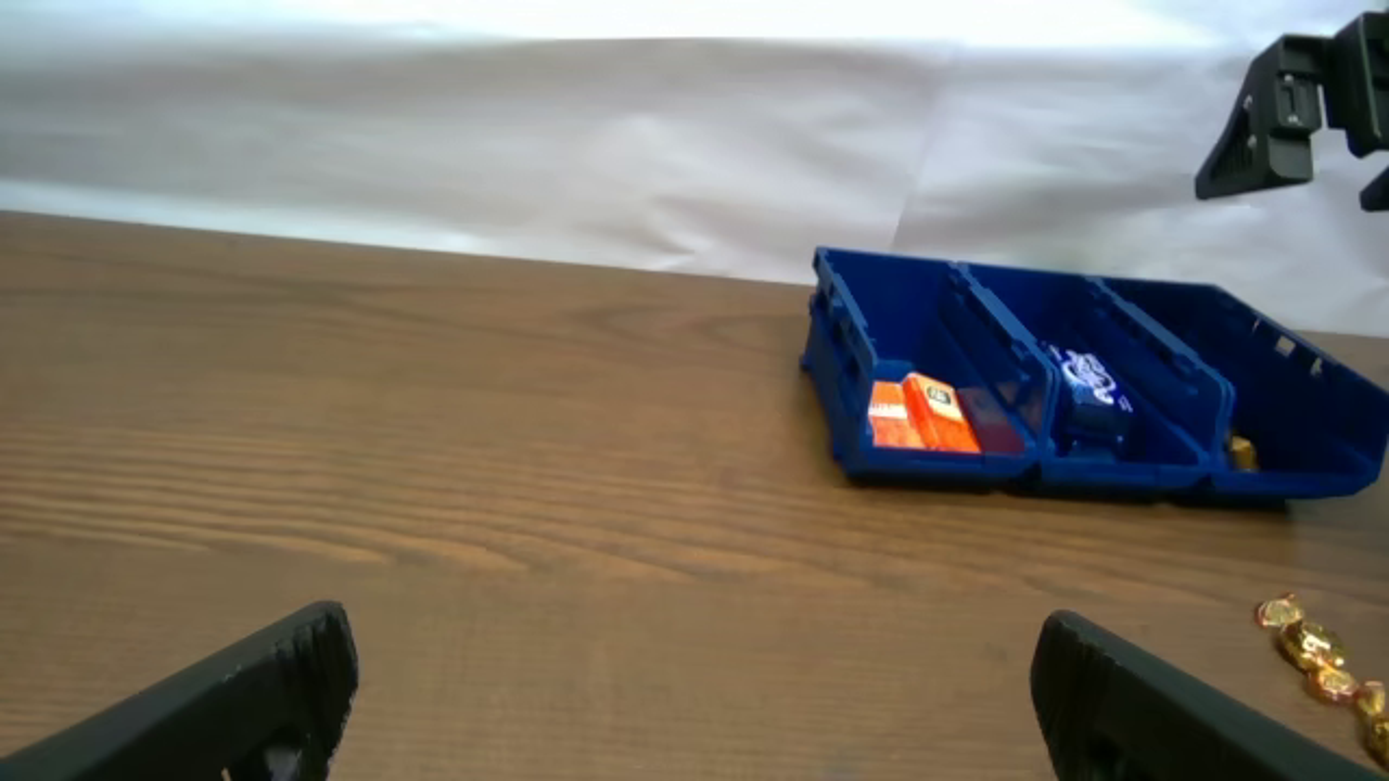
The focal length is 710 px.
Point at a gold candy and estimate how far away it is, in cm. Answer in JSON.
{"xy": [1314, 649], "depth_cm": 32.2}
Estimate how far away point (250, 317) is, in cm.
48.4
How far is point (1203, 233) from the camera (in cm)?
58.1
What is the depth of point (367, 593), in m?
0.304
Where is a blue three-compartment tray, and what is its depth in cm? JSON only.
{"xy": [1160, 333], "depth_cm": 41.1}
